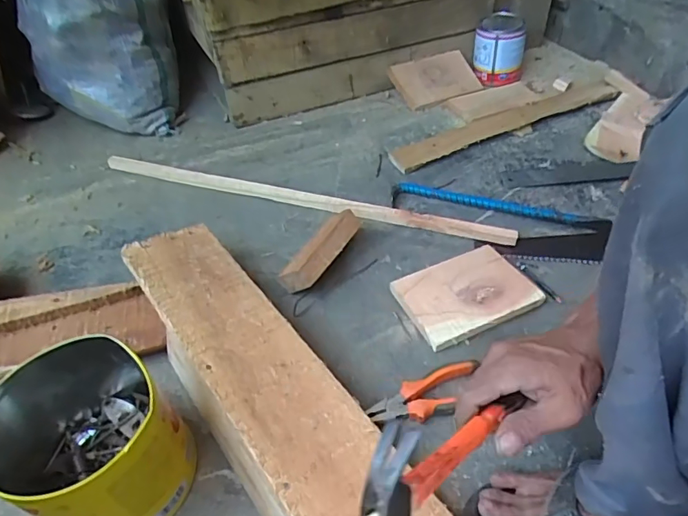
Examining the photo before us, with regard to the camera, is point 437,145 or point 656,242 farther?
point 437,145

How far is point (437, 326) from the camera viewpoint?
0.626 meters

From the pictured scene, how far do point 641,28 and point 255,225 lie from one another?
98.0 centimetres

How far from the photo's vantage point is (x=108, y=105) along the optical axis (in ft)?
2.958

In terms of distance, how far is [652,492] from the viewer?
0.357 metres

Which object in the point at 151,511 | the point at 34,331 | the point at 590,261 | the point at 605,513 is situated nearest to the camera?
the point at 605,513

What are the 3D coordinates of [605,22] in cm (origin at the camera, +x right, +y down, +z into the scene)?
(63.9, -57.6, 116.9)

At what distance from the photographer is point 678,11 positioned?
109.2cm

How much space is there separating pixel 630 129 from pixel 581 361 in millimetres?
726

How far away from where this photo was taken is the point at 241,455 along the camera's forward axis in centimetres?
47.7

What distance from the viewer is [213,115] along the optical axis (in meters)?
0.995

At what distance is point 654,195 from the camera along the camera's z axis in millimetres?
230

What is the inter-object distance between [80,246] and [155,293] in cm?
25.4

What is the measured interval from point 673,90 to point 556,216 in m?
0.515

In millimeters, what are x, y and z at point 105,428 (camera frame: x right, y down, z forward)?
(-263, 188, 527)

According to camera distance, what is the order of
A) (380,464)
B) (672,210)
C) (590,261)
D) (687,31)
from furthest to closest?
(687,31)
(590,261)
(380,464)
(672,210)

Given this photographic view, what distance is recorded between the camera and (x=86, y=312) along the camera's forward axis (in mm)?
625

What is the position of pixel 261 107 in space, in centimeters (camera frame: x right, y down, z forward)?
(-16.6, -30.1, 95.6)

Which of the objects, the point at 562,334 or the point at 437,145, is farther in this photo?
the point at 437,145

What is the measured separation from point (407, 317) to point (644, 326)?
1.325 feet

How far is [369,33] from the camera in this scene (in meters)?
0.977

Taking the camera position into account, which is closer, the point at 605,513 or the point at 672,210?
the point at 672,210

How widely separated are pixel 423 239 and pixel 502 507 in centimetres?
41.0
